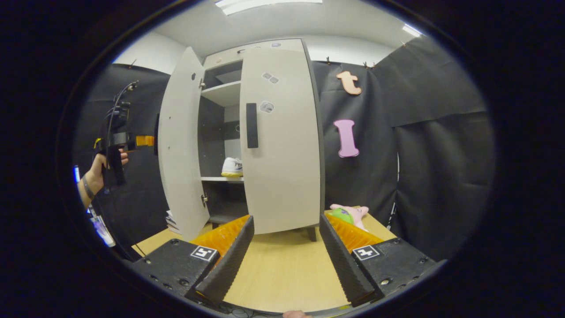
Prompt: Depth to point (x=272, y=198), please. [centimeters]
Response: approx. 43.9 centimetres

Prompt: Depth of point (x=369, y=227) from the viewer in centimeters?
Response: approx. 59.1 centimetres

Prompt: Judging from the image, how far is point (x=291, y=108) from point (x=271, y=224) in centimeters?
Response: approx. 44.4 centimetres

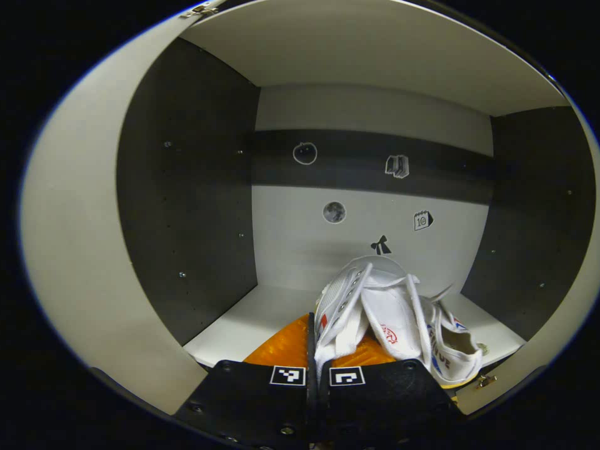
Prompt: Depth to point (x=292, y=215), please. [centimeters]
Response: approx. 24.6 centimetres

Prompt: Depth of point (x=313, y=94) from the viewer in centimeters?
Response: approx. 18.9 centimetres

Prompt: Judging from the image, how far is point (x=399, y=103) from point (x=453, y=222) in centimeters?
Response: approx. 19.1 centimetres

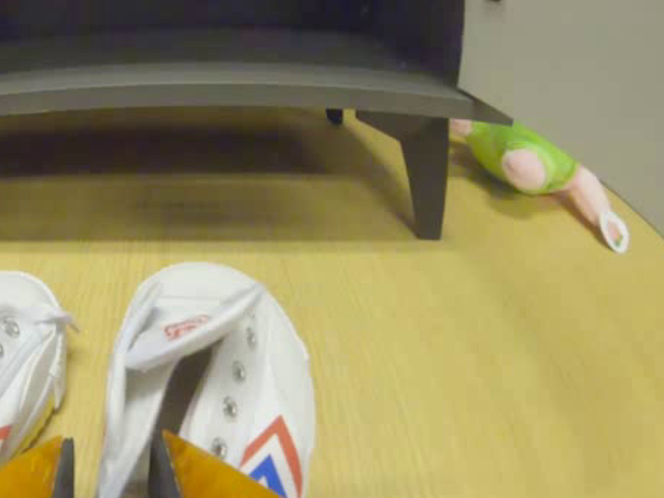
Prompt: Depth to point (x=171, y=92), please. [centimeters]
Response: approx. 21.8 centimetres

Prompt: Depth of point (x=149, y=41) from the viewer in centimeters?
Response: approx. 32.6 centimetres

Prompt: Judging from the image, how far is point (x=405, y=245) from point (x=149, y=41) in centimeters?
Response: approx. 26.5 centimetres

